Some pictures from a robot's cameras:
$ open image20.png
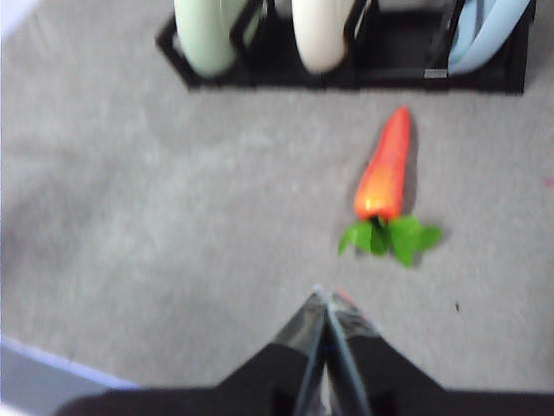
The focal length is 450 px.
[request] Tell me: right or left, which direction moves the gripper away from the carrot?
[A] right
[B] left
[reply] B
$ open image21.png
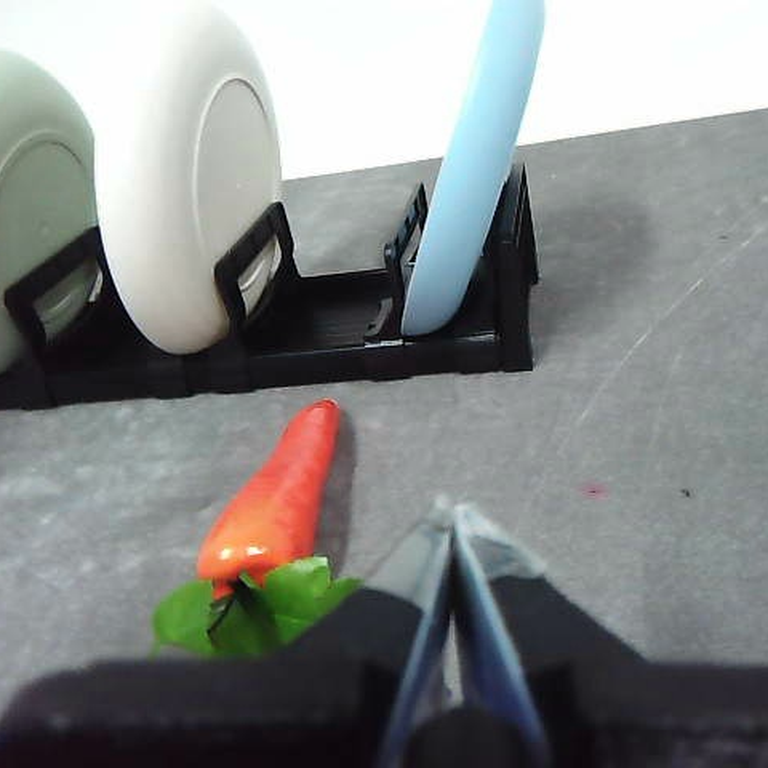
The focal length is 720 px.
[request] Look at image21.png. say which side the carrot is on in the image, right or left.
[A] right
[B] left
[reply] B
